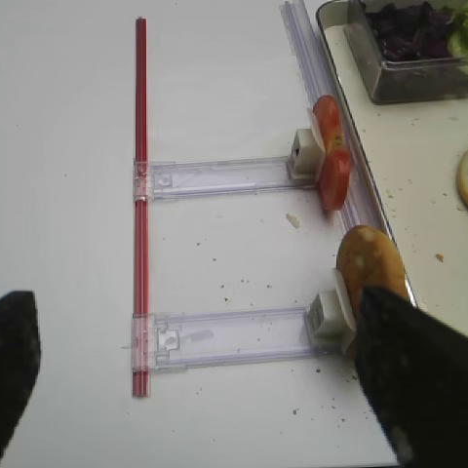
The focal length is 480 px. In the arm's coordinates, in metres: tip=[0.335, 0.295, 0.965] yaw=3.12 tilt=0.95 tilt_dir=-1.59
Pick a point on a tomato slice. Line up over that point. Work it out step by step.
Tomato slice: pixel (333, 180)
Spot straight below the gripper: (193, 442)
Offset right in the image ≈ 0.103 m
Offset up in the image ≈ 0.167 m
Image right, in the arm's axes = (cos(yaw), sin(yaw)) = (cos(3.12), sin(3.12)) = (-1.000, 0.022)
Image up, in the arm's axes = (-sin(yaw), cos(yaw)) = (-0.022, -1.000)
Move = offset right · image right + offset up · image up = 0.103 · (-1.000, 0.022) + 0.167 · (-0.022, -1.000) = (-0.107, -0.165) m
Target = tip + move = (0.335, 0.295) + (-0.107, -0.165) = (0.228, 0.130) m
Distance to move = √((-0.107)² + (-0.165)²) = 0.197 m
Lined up before moving (within 0.02 m)? 0.197 ≥ 0.02, so no
